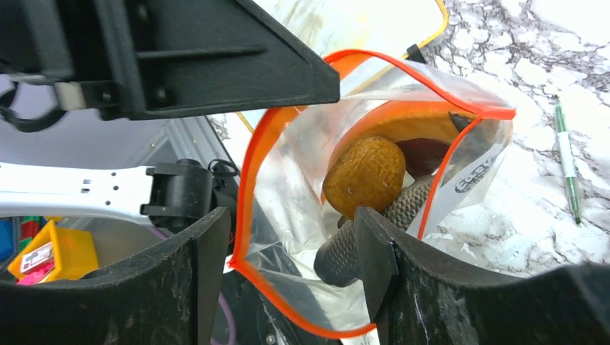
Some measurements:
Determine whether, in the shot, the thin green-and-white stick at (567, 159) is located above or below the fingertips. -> above
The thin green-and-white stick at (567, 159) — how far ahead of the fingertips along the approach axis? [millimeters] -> 121
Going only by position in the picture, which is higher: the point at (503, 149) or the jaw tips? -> the point at (503, 149)
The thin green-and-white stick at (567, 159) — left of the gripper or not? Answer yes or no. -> no
